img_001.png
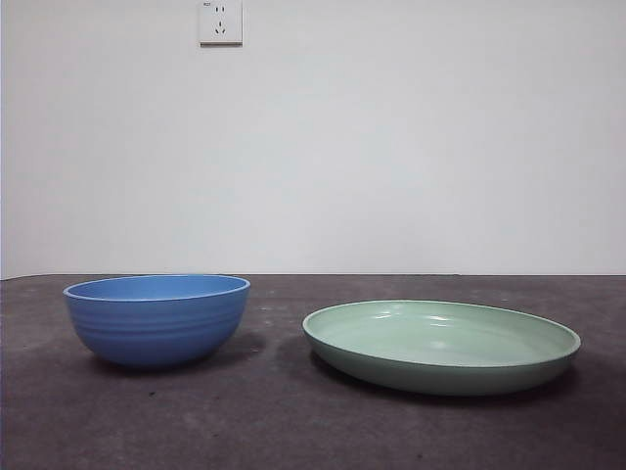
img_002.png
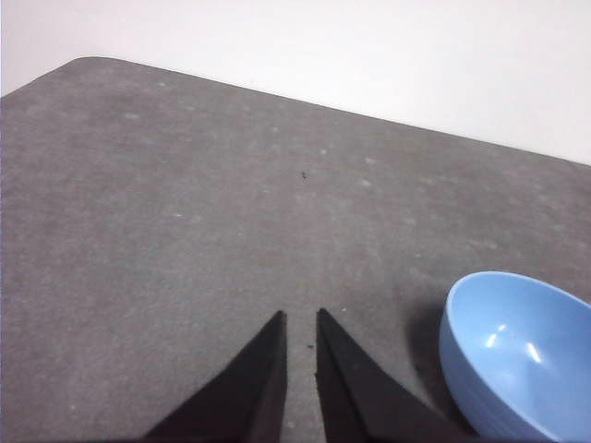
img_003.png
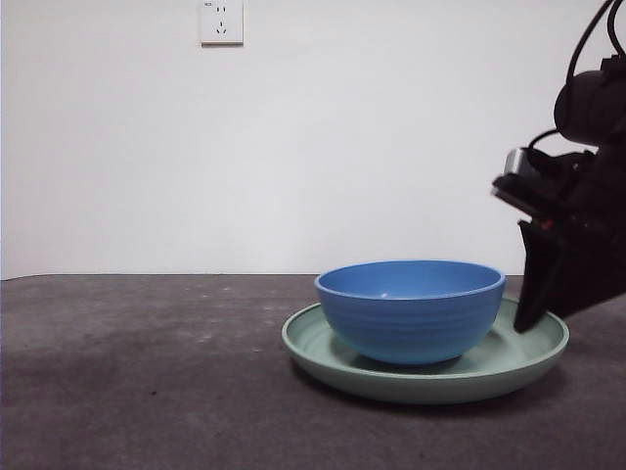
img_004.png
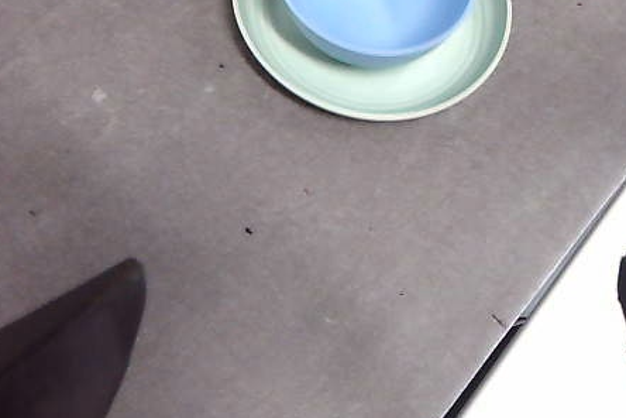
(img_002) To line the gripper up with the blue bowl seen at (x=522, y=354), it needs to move 15.2 cm to the right.
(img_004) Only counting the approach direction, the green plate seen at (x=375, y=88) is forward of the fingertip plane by 31.6 cm.
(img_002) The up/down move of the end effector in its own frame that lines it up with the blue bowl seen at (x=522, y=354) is 11.9 cm down.
